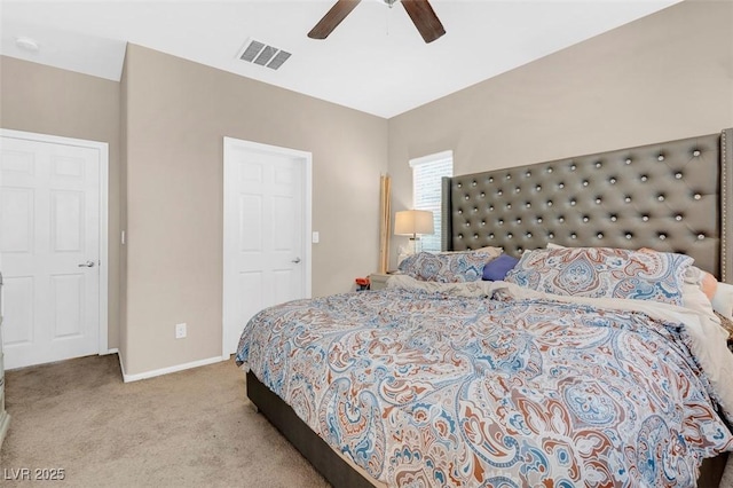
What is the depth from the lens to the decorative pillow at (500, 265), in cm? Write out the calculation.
Opposite edges: (509, 254), (486, 280)
True size across the view ≈ 26.6 cm
Size in pixels = sqrt((509 - 486)^2 + (280 - 254)^2) = 35 px
Focal length ≈ 350 px
Depth = focal length * true size / size in pixels = 350 * 26.6 / 35 = 266.0 cm
